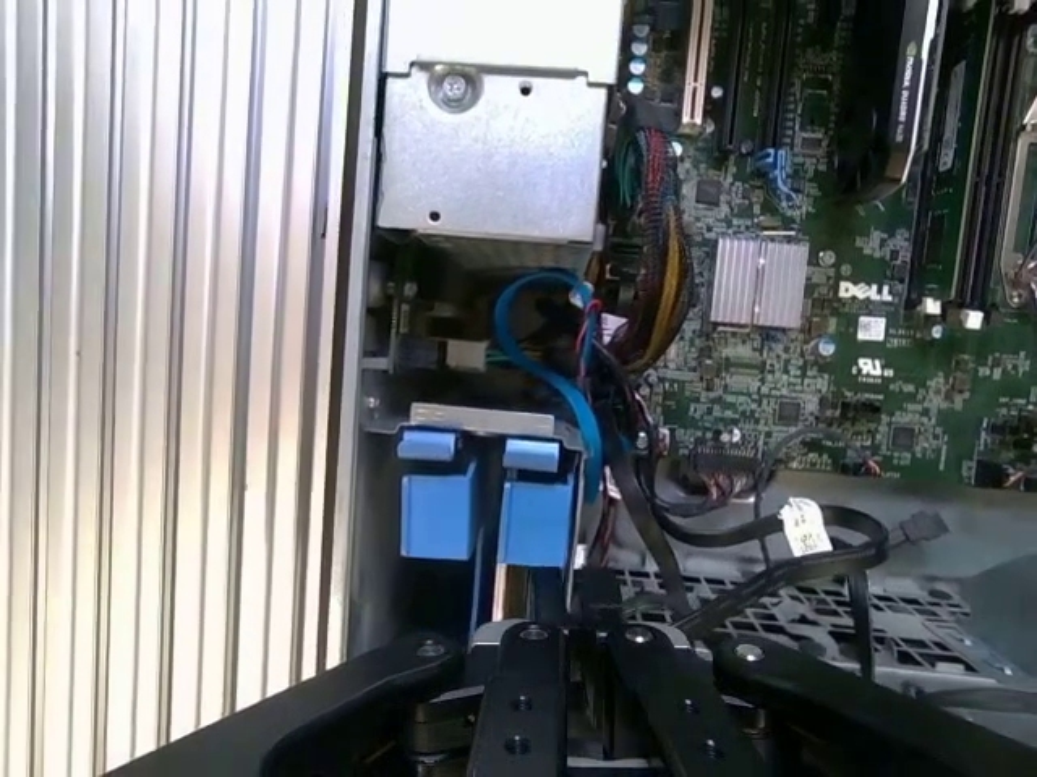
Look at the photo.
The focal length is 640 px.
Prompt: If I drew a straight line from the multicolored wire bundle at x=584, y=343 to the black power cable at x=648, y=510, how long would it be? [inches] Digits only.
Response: 2.5

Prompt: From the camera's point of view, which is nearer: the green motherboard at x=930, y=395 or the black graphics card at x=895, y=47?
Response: black graphics card

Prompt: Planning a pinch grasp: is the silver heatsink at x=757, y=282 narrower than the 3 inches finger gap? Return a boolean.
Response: True

